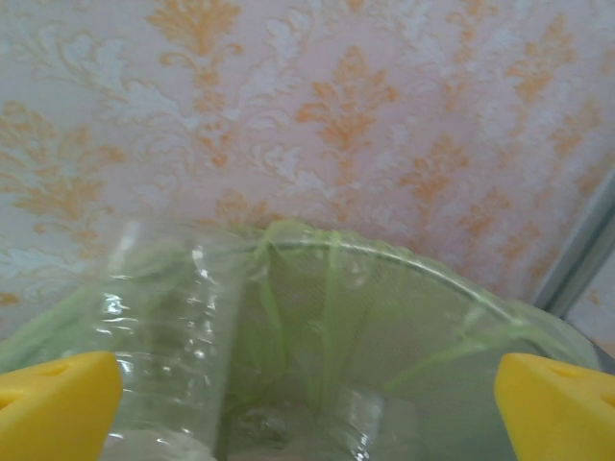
In this image, the depth of pixel [186, 46] is roughly 6 in.
In this image, the depth of the lime-green lined bin at [413, 269] is roughly 8 in.
In this image, the depth of pixel [100, 391] is roughly 3 in.
In this image, the depth of pixel [443, 254] is roughly 13 in.
